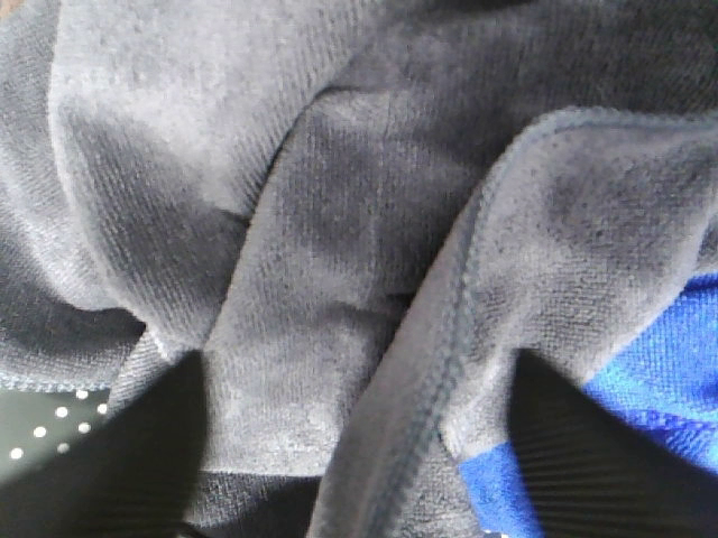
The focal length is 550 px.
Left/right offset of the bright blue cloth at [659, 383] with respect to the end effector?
7.9 centimetres right
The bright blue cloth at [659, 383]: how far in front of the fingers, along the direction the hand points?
2.0 centimetres
